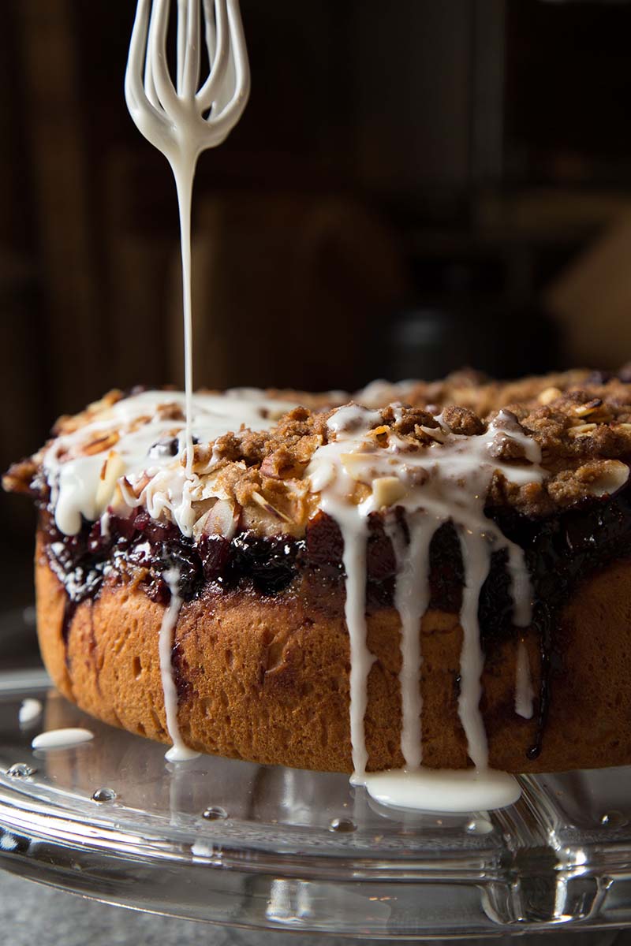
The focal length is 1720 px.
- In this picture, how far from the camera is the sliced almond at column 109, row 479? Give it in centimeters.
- 36.4 centimeters
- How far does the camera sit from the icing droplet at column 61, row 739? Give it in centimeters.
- 36.6 centimeters
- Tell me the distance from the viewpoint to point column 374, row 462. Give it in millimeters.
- 333 millimeters
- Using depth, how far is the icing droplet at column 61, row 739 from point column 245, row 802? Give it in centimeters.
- 5.2 centimeters
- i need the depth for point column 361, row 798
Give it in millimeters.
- 335 millimeters
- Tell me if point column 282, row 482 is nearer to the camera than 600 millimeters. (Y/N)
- Y
